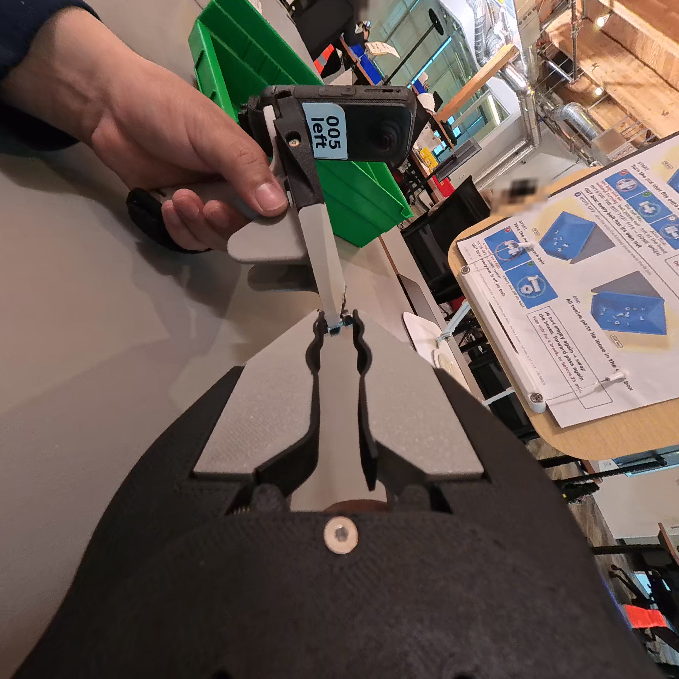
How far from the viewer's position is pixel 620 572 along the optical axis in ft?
12.068

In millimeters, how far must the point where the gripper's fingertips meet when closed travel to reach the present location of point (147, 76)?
165

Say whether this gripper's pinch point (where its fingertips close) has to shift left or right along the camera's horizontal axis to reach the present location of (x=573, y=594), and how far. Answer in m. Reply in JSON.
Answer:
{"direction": "right", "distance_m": 0.038}

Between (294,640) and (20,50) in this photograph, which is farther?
(20,50)

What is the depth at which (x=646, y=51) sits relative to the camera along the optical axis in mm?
3709

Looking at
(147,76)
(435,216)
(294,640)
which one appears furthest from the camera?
(435,216)

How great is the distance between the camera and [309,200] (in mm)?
150

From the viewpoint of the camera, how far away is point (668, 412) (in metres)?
0.290

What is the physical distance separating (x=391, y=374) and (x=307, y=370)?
1.07 inches

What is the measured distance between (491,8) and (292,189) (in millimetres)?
7567

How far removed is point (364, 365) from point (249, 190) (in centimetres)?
12.2

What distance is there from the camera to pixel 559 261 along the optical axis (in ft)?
1.218

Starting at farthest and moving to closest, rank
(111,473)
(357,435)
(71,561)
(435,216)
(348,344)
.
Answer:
(435,216) > (348,344) > (357,435) > (111,473) > (71,561)

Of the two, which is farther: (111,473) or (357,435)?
(357,435)

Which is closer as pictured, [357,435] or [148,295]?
[148,295]

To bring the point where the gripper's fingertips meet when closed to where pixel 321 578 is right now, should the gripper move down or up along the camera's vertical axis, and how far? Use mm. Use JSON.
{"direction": "down", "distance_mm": 52}

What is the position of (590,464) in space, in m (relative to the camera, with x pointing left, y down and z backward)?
(-1.510, 0.754, -1.714)

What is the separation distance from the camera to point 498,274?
400 mm

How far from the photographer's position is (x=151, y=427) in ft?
0.505

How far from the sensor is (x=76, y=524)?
11.9 centimetres

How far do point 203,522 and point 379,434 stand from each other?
0.137ft

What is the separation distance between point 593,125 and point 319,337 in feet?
22.029

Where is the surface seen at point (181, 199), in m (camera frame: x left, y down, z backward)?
(0.093, -0.083, -0.169)

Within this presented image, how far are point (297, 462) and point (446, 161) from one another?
8.132 ft

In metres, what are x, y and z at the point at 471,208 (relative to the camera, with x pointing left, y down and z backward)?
(-0.840, -0.831, -1.812)

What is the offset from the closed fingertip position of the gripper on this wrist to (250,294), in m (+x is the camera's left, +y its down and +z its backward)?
(0.080, -0.027, -0.105)

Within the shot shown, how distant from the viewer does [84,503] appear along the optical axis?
12.3 centimetres
